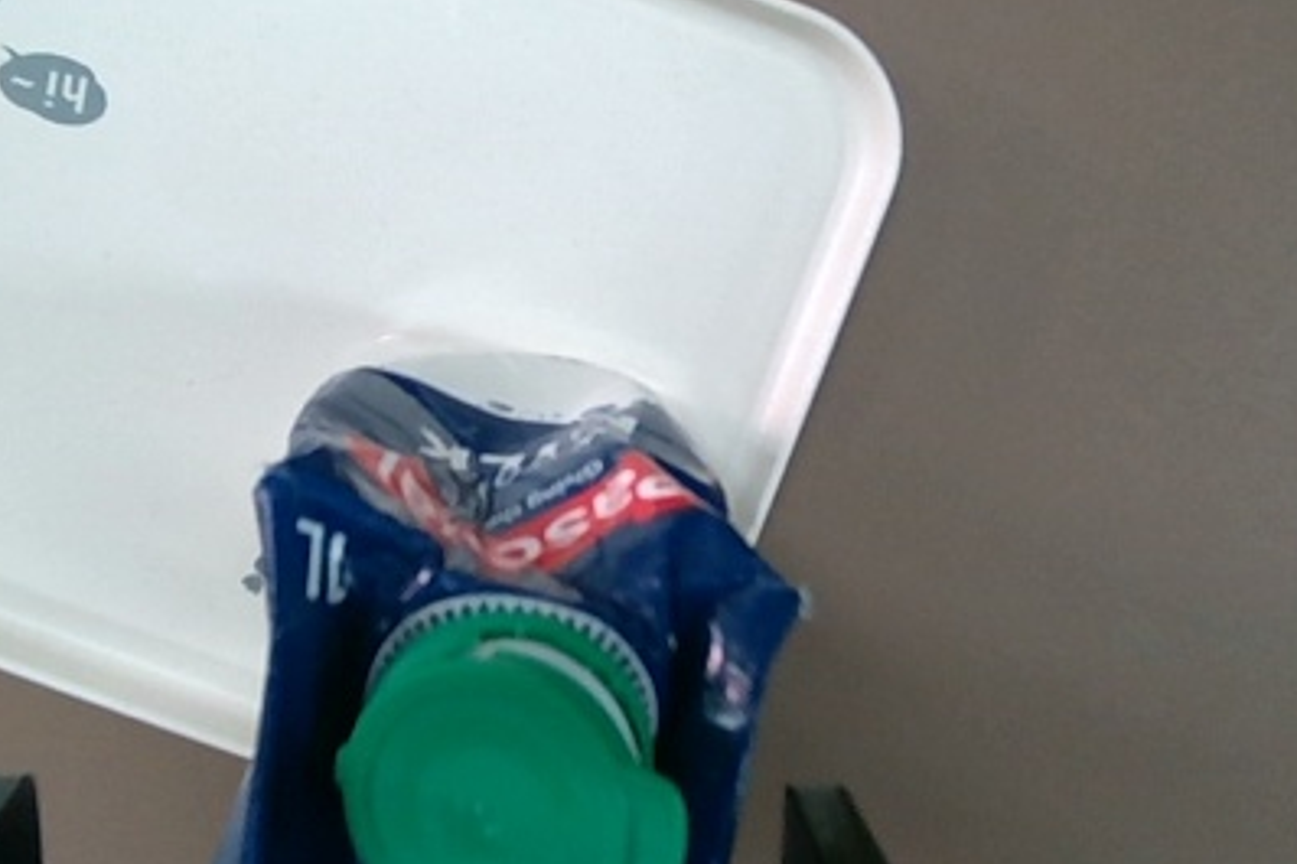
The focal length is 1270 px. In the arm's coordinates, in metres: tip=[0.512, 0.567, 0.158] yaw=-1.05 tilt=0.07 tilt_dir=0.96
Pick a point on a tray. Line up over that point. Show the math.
Tray: pixel (60, 105)
Going straight down, the gripper lands at: (423, 816)
Error right in the image: about -0.102 m
Error up in the image: about 0.116 m
Image right, in the arm's axes = (cos(yaw), sin(yaw)) = (cos(-1.05), sin(-1.05)) = (0.498, -0.867)
Image up, in the arm's axes = (-sin(yaw), cos(yaw)) = (0.867, 0.498)
Move = error right * image right + error up * image up = -0.102 * (0.498, -0.867) + 0.116 * (0.867, 0.498) = (0.050, 0.146) m
Goal = tip + move = (0.512, 0.567) + (0.050, 0.146) = (0.562, 0.713) m
Length of the move = sqrt(0.050^2 + 0.146^2) = 0.154 m
Lined up before the move (within 0.02 m)? 0.154 >= 0.02, so no
